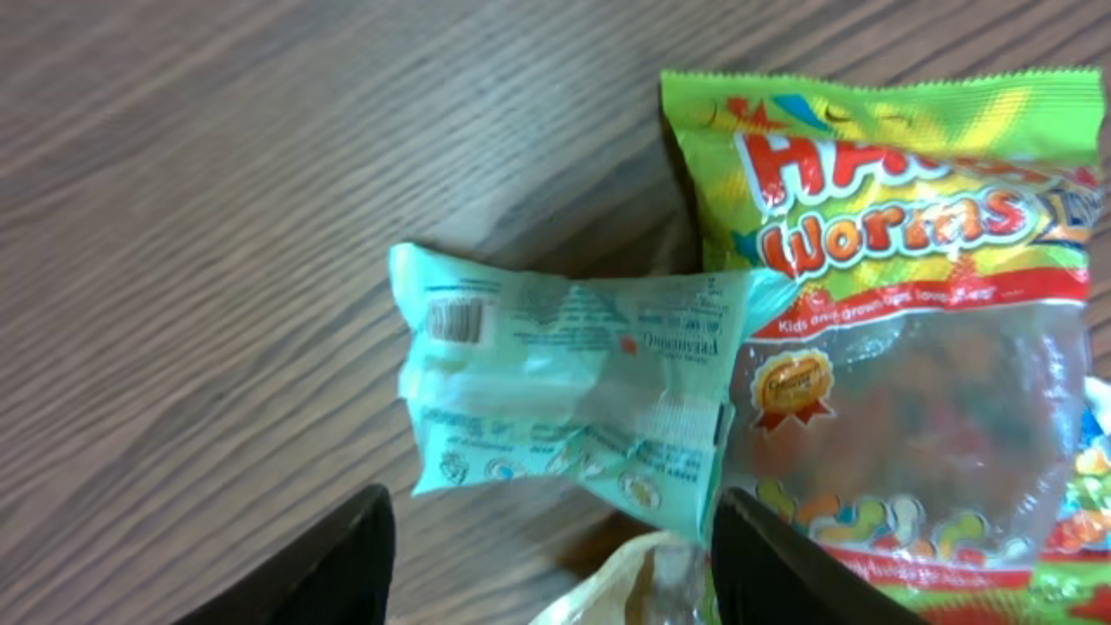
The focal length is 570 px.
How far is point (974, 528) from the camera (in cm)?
16.7
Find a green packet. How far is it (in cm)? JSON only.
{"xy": [568, 372], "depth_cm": 16.6}
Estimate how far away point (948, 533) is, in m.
0.167
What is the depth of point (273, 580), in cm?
6.3
